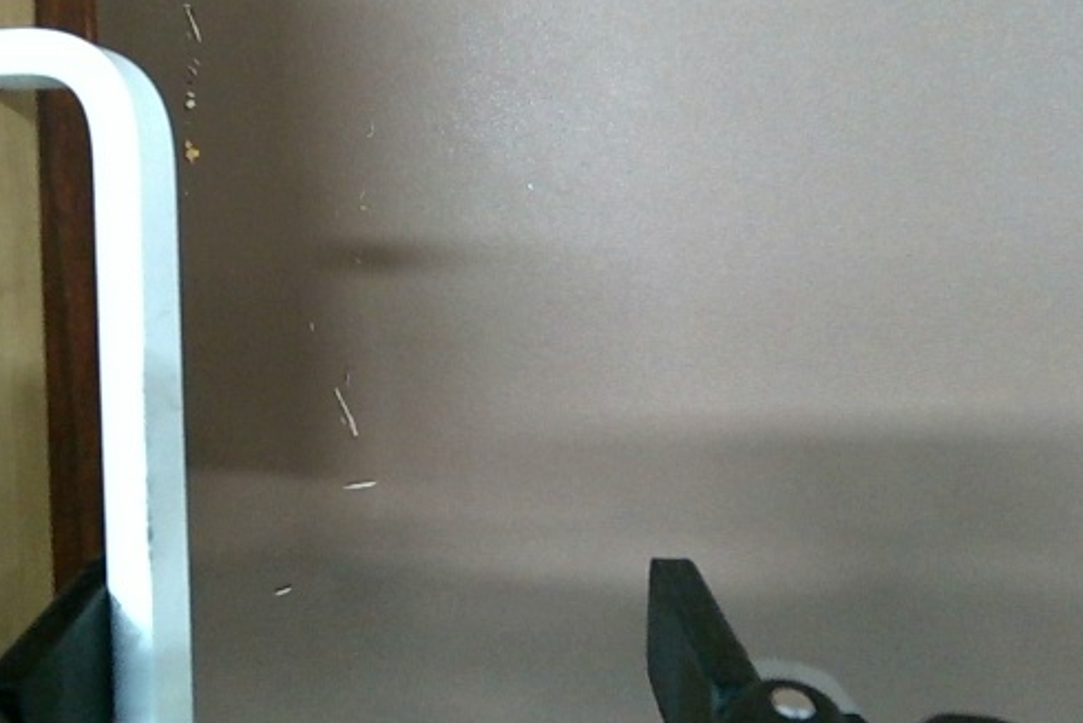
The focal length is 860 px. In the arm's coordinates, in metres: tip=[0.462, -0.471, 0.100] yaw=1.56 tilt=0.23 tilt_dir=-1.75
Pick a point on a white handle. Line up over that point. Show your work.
White handle: at (16, 58)
Spot straight below the gripper: (500, 433)
Offset right in the picture ≈ -0.052 m
Offset up in the picture ≈ 0.096 m
Picture right, in the arm's axes = (cos(yaw), sin(yaw)) = (cos(1.56), sin(1.56)) = (0.011, 1.000)
Picture up, in the arm's axes = (-sin(yaw), cos(yaw)) = (-1.000, 0.011)
Move = offset right × picture right + offset up × picture up = -0.052 × (0.011, 1.000) + 0.096 × (-1.000, 0.011) = (-0.097, -0.051) m
Target = tip + move = (0.462, -0.471) + (-0.097, -0.051) = (0.365, -0.522) m
Distance to move = √((-0.097)² + (-0.051)²) = 0.110 m
Lined up already (within 0.02 m)? 0.110 ≥ 0.02, so no
